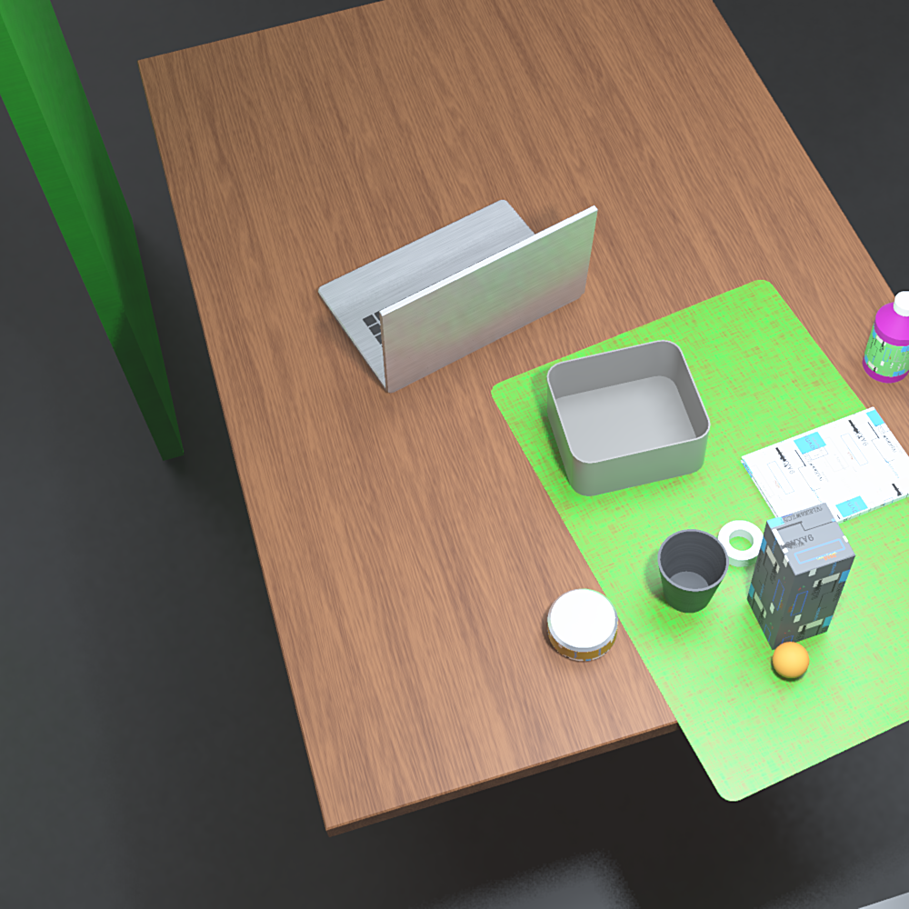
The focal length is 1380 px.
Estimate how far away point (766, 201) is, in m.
2.062
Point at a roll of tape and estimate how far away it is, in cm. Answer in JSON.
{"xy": [745, 533], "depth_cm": 174.4}
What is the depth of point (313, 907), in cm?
226.5
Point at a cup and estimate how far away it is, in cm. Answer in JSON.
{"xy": [692, 568], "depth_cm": 172.3}
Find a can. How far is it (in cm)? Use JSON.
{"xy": [583, 624], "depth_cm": 166.4}
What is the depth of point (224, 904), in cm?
227.7
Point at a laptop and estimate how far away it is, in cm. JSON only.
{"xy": [462, 297], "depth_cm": 179.7}
